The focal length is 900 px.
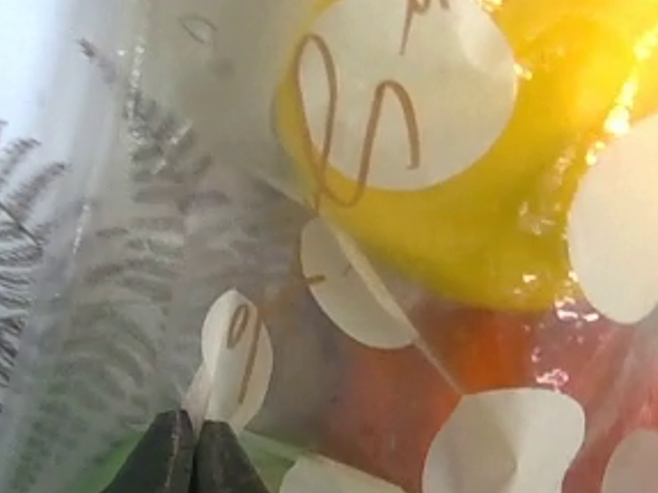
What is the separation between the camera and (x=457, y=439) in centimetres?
15.1

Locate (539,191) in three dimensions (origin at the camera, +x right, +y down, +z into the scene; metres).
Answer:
(0.030, -0.008, 0.138)

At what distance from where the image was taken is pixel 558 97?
0.438 feet

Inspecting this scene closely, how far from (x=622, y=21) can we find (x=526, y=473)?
0.230ft

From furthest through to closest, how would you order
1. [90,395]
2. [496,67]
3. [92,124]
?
[90,395] > [92,124] > [496,67]

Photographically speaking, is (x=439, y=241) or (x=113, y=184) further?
(x=113, y=184)

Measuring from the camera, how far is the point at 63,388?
173mm

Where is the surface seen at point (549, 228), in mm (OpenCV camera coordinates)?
(32, -2, 140)

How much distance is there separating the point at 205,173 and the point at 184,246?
0.60 inches

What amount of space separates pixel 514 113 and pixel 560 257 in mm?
24

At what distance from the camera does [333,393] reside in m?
0.160

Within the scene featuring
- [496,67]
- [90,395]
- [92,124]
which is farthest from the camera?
[90,395]

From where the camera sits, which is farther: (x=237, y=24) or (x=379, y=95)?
(x=237, y=24)

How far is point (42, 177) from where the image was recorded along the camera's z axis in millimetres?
155

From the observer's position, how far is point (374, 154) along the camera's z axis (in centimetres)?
13.8

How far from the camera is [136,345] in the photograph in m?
0.180

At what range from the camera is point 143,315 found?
0.586ft

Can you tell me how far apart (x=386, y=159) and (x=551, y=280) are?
0.032 m

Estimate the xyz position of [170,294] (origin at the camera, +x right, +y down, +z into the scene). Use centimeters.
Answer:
(-3.2, 1.0, 18.1)

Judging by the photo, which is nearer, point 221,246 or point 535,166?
point 535,166

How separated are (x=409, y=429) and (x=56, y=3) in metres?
0.092

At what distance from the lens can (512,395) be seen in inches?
5.82

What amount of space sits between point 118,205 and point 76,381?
0.037 metres
